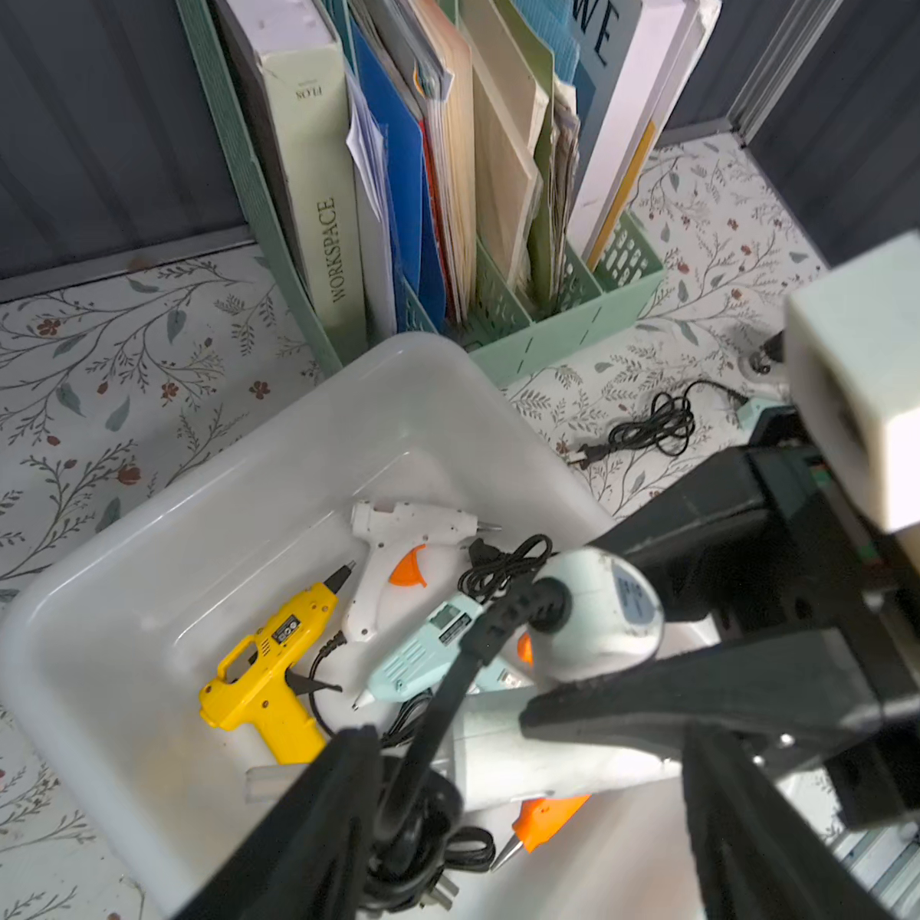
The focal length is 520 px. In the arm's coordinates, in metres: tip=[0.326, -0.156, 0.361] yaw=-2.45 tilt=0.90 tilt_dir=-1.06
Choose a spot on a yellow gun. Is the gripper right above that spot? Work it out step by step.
Yellow gun: at (251, 698)
Where the gripper would land: (489, 737)
Error right in the image: about -0.121 m
Error up in the image: about 0.011 m
Image right, in the arm's axes = (cos(yaw), sin(yaw)) = (cos(-2.45), sin(-2.45)) = (-0.770, -0.638)
Image up, in the arm's axes = (-sin(yaw), cos(yaw)) = (0.638, -0.770)
Move = error right * image right + error up * image up = -0.121 * (-0.770, -0.638) + 0.011 * (0.638, -0.770) = (0.100, 0.069) m
Goal = tip + move = (0.326, -0.156) + (0.100, 0.069) = (0.426, -0.087) m
Length of the move = sqrt(0.100^2 + 0.069^2) = 0.121 m
Lined up (within 0.02 m)? 0.121 >= 0.02, so no
